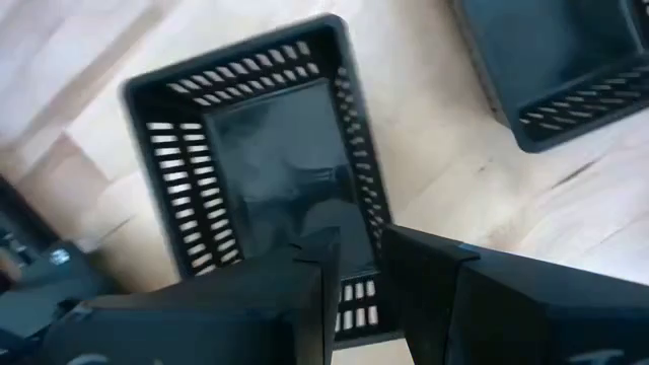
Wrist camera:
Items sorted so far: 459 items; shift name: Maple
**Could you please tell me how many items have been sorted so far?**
So far, 459 items have been sorted.

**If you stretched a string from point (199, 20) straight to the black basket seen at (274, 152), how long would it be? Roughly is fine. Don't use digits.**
Nine centimetres

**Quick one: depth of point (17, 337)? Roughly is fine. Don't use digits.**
Nineteen centimetres

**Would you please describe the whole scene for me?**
The camera looks down at a pale wood-look surface with dark plastic baskets that have slotted sides. One is mostly in view near the middle, and another is partly cut off at the upper right. Dark gripper fingers reach in from the bottom of the view.

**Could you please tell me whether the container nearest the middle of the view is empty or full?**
It looks empty.

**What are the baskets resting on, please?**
They are resting on a light wood-look surface.

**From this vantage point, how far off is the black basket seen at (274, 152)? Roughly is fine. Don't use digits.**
Twenty centimetres

